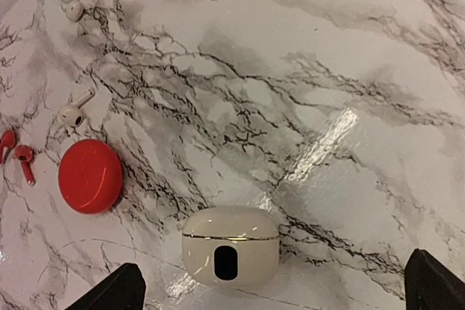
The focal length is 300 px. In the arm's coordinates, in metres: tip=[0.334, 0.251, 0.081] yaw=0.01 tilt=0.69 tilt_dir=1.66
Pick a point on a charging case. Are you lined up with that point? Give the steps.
Charging case: pixel (229, 242)
Where the gripper would land if lowered vertically: (270, 256)
Error right in the image ≈ -0.021 m
Error up in the image ≈ 0.008 m
Image right, in the arm's axes = (cos(yaw), sin(yaw)) = (cos(0.01), sin(0.01)) = (1.000, 0.010)
Image up, in the arm's axes = (-sin(yaw), cos(yaw)) = (-0.010, 1.000)
Move = error right × image right + error up × image up = -0.021 × (1.000, 0.010) + 0.008 × (-0.010, 1.000) = (-0.021, 0.008) m
Target = tip + move = (0.334, 0.251) + (-0.021, 0.008) = (0.313, 0.259) m
Length of the move = √((-0.021)² + 0.008²) = 0.022 m
Lined up (within 0.02 m)? 0.022 ≥ 0.02, so no
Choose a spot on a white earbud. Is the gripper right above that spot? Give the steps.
White earbud: pixel (72, 117)
Where the gripper would land if lowered vertically: (270, 256)
Error right in the image ≈ -0.140 m
Error up in the image ≈ 0.083 m
Image right, in the arm's axes = (cos(yaw), sin(yaw)) = (cos(0.01), sin(0.01)) = (1.000, 0.010)
Image up, in the arm's axes = (-sin(yaw), cos(yaw)) = (-0.010, 1.000)
Move = error right × image right + error up × image up = -0.140 × (1.000, 0.010) + 0.083 × (-0.010, 1.000) = (-0.141, 0.082) m
Target = tip + move = (0.334, 0.251) + (-0.141, 0.082) = (0.193, 0.333) m
Length of the move = √((-0.141)² + 0.082²) = 0.163 m
Lined up (within 0.02 m)? 0.163 ≥ 0.02, so no
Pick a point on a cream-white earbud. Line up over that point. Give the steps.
Cream-white earbud: pixel (74, 9)
Where the gripper would land if lowered vertically: (270, 256)
Error right in the image ≈ -0.165 m
Error up in the image ≈ 0.181 m
Image right, in the arm's axes = (cos(yaw), sin(yaw)) = (cos(0.01), sin(0.01)) = (1.000, 0.010)
Image up, in the arm's axes = (-sin(yaw), cos(yaw)) = (-0.010, 1.000)
Move = error right × image right + error up × image up = -0.165 × (1.000, 0.010) + 0.181 × (-0.010, 1.000) = (-0.167, 0.179) m
Target = tip + move = (0.334, 0.251) + (-0.167, 0.179) = (0.167, 0.430) m
Length of the move = √((-0.167)² + 0.179²) = 0.245 m
Already lined up (within 0.02 m)? 0.245 ≥ 0.02, so no
